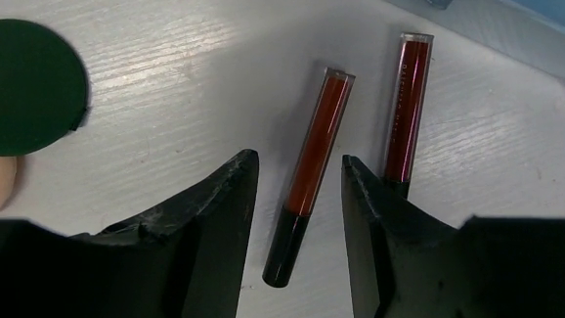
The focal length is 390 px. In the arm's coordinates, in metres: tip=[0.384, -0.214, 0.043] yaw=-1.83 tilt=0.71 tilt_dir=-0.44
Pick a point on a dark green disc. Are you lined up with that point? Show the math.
Dark green disc: pixel (44, 93)
Going straight down, the gripper lands at: (290, 145)
Error right in the image ~ -0.097 m
Error up in the image ~ 0.026 m
Image right, in the arm's axes = (cos(yaw), sin(yaw)) = (cos(-1.83), sin(-1.83)) = (-0.256, -0.967)
Image up, in the arm's axes = (-sin(yaw), cos(yaw)) = (0.967, -0.256)
Move = error right * image right + error up * image up = -0.097 * (-0.256, -0.967) + 0.026 * (0.967, -0.256) = (0.050, 0.087) m
Goal = tip + move = (0.384, -0.214) + (0.050, 0.087) = (0.434, -0.127) m
Length of the move = sqrt(0.050**2 + 0.087**2) = 0.100 m
Lined up (within 0.02 m)? 0.100 >= 0.02, so no
